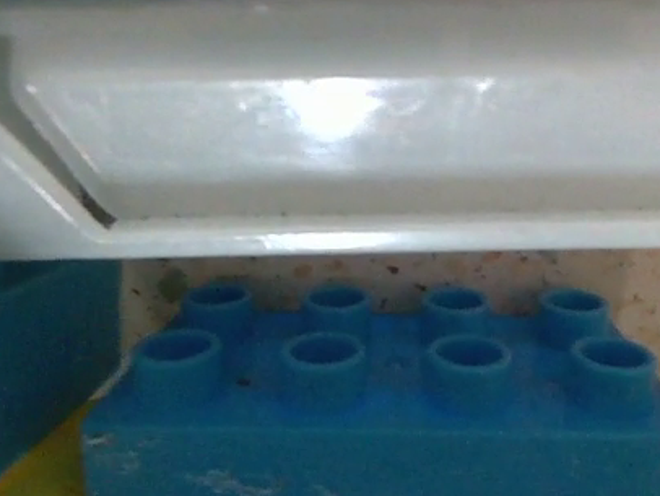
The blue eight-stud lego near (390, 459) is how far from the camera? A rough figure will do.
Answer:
7 centimetres
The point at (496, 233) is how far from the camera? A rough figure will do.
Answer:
6 centimetres
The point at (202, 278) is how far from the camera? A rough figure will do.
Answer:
10 centimetres
